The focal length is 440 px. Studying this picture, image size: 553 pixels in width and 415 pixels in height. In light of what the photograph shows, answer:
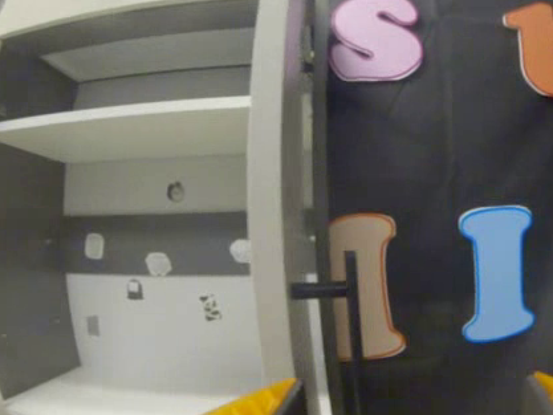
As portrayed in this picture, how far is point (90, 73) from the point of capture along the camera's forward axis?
72.4 cm

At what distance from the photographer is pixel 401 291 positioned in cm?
70.8

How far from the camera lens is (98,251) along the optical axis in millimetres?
754

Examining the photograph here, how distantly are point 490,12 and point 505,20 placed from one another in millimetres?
41

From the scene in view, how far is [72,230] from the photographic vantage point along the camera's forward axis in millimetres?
758

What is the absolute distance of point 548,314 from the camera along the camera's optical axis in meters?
0.657

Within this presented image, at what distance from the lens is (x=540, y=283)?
26.33 inches

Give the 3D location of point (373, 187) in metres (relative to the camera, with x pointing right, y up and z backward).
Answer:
(0.170, 0.040, -0.727)

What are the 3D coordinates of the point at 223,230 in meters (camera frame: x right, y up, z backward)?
(-0.096, -0.045, -0.748)

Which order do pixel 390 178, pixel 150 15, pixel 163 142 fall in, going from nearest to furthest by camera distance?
pixel 150 15 → pixel 163 142 → pixel 390 178

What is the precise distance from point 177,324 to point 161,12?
57.7 cm

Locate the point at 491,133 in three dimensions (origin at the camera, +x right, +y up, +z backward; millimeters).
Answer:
(390, 160, -690)

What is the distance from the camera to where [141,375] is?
734 mm

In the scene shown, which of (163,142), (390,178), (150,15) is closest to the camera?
(150,15)

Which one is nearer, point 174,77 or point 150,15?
point 150,15

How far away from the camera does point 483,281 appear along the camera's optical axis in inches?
26.94

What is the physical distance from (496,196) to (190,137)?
0.543 meters

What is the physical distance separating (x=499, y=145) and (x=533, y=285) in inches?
12.50

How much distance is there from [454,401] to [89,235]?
0.782 m

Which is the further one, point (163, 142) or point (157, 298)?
point (157, 298)

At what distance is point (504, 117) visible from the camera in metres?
0.688

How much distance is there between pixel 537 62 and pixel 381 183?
439 mm
